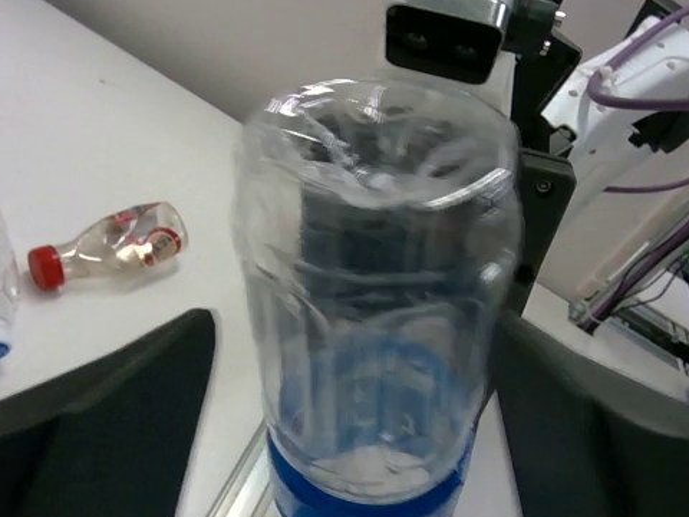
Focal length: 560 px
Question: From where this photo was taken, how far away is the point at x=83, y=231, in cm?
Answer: The depth is 58.8 centimeters.

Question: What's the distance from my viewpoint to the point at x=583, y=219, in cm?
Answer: 85.5 centimeters from the camera.

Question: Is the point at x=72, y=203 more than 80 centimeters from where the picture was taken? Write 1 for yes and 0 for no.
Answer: 0

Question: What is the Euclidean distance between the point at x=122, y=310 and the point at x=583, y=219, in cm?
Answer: Just about 67.0 centimeters.

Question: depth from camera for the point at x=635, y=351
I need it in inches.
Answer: Looks like 37.0 inches.

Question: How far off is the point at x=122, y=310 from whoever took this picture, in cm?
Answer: Depth: 55.2 centimeters.

